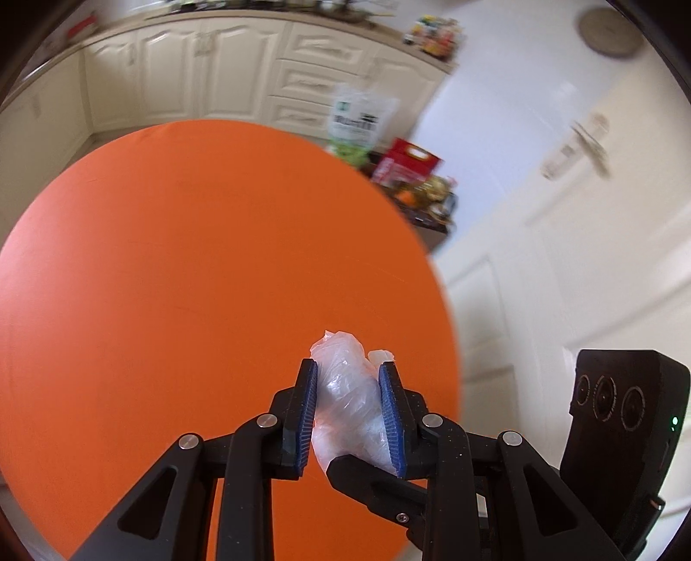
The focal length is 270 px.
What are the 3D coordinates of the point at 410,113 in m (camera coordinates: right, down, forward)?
(0.360, -0.985, 1.249)

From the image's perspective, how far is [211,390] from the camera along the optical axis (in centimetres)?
14.0

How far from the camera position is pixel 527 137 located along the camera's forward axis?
770 millimetres

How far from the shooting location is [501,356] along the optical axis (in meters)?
0.740

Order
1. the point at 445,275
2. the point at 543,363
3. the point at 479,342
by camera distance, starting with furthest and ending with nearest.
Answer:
the point at 445,275 > the point at 479,342 > the point at 543,363

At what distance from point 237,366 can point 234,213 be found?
104mm

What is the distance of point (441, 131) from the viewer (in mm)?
1375

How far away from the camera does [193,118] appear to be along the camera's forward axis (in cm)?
116.9

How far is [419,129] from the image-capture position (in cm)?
141.2

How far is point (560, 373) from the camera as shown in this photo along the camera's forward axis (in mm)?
513

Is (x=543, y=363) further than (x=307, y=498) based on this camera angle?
Yes

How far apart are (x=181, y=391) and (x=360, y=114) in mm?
1532

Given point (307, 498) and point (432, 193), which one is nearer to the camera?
point (307, 498)

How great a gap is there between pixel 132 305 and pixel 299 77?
1.431 meters

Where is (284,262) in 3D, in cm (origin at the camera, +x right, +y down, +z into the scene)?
(-3.9, -2.0, 17.7)

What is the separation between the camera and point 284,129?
1.326 metres

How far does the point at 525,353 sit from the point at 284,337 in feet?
2.462

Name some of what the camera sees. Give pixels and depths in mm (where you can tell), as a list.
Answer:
- crumpled plastic bag (345, 401): 101 mm
- printed sack (358, 121): 1295 mm
- cabinets (194, 65)
- round table (172, 259): 156 mm
